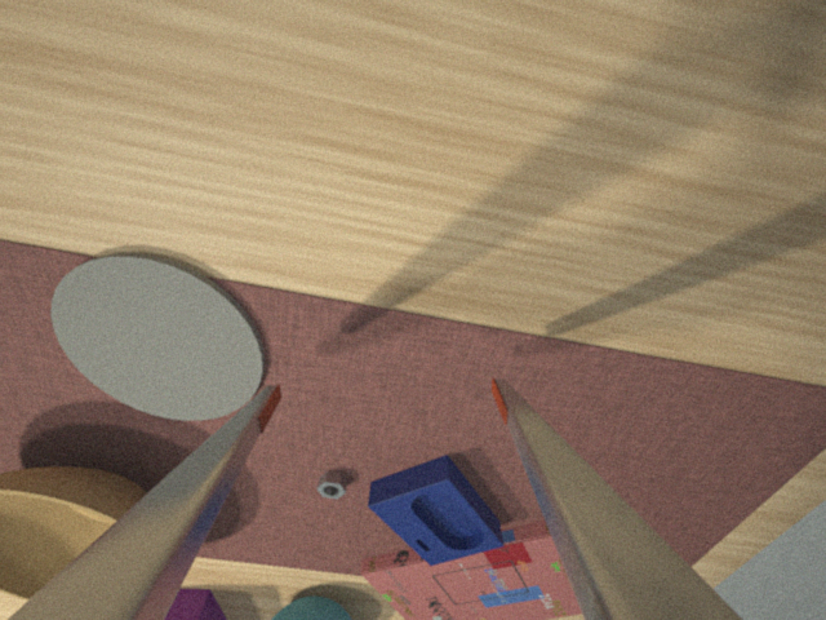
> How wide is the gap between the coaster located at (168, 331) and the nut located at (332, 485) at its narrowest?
Around 7.1 cm
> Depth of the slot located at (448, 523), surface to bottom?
Around 0.8 cm
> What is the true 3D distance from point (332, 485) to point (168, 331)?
Around 13.1 cm
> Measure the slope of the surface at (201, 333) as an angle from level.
Around 0°
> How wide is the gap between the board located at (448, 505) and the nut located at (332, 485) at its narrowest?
Around 1.5 cm
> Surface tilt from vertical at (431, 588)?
Around 90°
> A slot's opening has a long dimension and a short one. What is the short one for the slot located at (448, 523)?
Around 2.8 cm
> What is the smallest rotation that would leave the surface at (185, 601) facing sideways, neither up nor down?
Around 0°
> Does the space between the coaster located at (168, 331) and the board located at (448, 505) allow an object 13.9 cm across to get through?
No
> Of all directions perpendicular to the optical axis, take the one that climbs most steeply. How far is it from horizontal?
Around 31°
